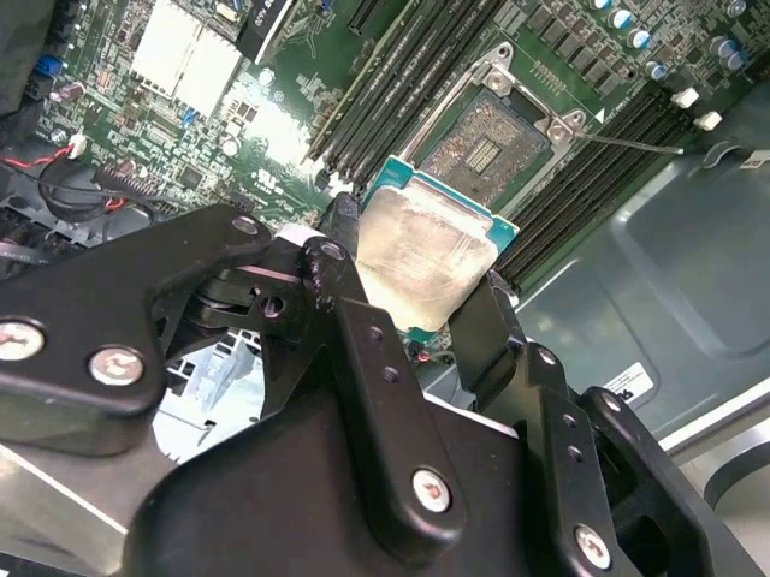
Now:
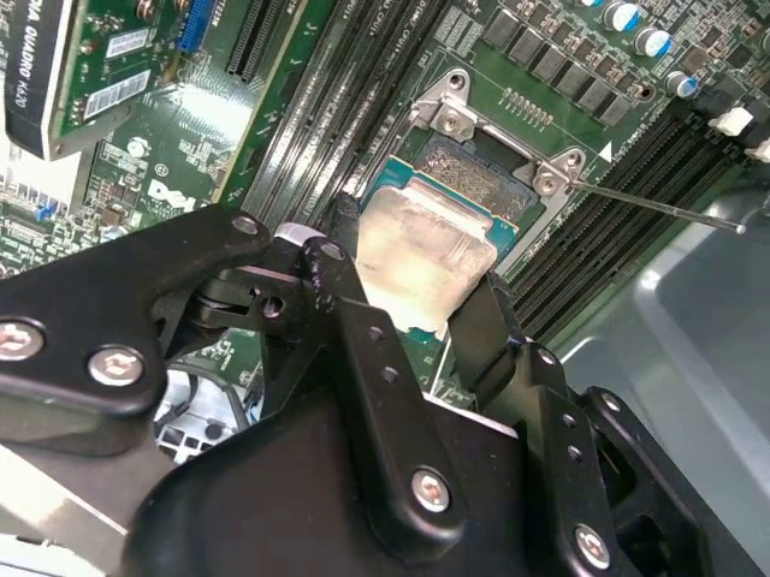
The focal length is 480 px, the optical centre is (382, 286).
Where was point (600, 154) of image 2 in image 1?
[596, 116]
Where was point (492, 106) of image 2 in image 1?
[525, 73]
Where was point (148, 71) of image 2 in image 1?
[304, 20]
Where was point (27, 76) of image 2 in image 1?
[267, 7]
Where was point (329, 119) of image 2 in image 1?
[410, 70]
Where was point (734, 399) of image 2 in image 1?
[672, 283]
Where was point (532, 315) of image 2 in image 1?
[534, 239]
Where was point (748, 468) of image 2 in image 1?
[676, 320]
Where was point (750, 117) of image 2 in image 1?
[697, 95]
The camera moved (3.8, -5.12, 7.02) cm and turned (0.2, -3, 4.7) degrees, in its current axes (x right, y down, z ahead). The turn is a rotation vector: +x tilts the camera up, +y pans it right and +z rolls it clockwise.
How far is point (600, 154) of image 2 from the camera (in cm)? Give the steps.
Same point in image 1: (596, 116)
Lens distortion: small
Without the rotation = (596, 116) rotated by (-0.2, 3, -4.7) degrees = (611, 95)
Parallax in y = 95 - 154 = -59 px
Pixels from centre = 95 - 286 = -191 px
Depth = (focal length · move down - pixels from centre · move ahead) / parallax = (480 · (-5.12) - (-191) · 7.02) / (-59) = (-2457.6 - (-1340.82)) / (-59) = -1116.78 / (-59) = 18.9 cm
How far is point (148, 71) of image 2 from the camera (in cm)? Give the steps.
Same point in image 1: (304, 20)
Lens distortion: small
Without the rotation = (304, 20) rotated by (-0.2, 3, -4.7) degrees = (309, 31)
Parallax in x = 309 - 148 = 161 px
Pixels from centre = 309 - 382 = -73 px
Depth = (focal length · move right - pixels from centre · move ahead) / parallax = (480 · 3.8 - (-73) · 7.02) / 161 = (1824 - (-512.46)) / 161 = 2336.46 / 161 = 14.5 cm
